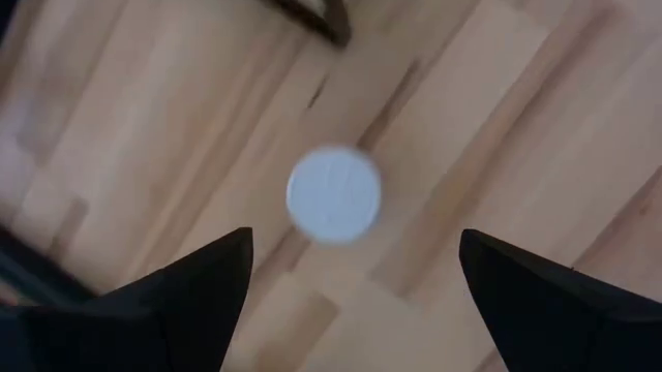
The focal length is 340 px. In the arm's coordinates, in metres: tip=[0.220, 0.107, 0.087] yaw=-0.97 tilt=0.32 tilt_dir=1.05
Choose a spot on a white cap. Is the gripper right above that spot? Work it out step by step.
White cap: at (334, 185)
Where the gripper would land: (367, 234)
Offset right in the picture: about -0.014 m
Offset up in the picture: about 0.019 m
Picture right, in the arm's axes = (cos(yaw), sin(yaw)) = (cos(-0.97), sin(-0.97)) = (0.565, -0.825)
Picture up, in the arm's axes = (-sin(yaw), cos(yaw)) = (0.825, 0.565)
Move = offset right * picture right + offset up * picture up = -0.014 * (0.565, -0.825) + 0.019 * (0.825, 0.565) = (0.008, 0.022) m
Goal = tip + move = (0.220, 0.107) + (0.008, 0.022) = (0.228, 0.129) m
Distance to move = sqrt(0.008^2 + 0.022^2) = 0.023 m
Lined up (within 0.02 m)? 0.023 >= 0.02, so no
